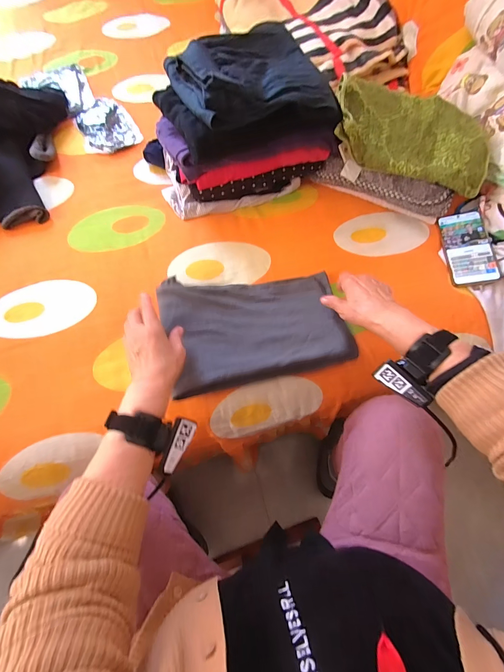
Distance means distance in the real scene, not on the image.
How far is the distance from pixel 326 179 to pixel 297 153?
104 millimetres

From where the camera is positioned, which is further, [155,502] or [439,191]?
[439,191]

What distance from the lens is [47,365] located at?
1.621ft

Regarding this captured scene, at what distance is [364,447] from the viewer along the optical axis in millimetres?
441

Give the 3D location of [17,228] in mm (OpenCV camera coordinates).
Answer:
(-484, -221, 612)

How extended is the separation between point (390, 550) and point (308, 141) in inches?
26.34

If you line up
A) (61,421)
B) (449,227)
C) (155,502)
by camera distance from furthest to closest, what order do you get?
(449,227), (61,421), (155,502)

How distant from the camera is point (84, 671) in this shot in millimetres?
189

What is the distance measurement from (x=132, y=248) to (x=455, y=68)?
2.704 feet

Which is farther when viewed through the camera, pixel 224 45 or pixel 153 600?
pixel 224 45

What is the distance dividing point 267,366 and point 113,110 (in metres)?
0.744

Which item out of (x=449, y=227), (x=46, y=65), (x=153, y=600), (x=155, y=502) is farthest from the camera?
(x=46, y=65)

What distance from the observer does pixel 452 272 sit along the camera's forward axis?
0.578 meters

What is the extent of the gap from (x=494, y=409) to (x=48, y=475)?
23.22 inches

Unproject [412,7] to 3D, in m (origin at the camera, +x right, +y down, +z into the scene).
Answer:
(0.407, -0.836, 0.756)

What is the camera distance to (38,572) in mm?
242

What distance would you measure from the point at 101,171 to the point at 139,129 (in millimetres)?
140

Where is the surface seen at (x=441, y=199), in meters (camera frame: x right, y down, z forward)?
(0.372, -0.268, 0.584)

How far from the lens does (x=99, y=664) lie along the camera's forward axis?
0.204m

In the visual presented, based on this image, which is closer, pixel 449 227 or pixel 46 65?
pixel 449 227

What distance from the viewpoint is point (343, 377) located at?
20.26 inches

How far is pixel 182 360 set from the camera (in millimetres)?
410

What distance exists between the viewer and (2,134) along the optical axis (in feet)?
2.104
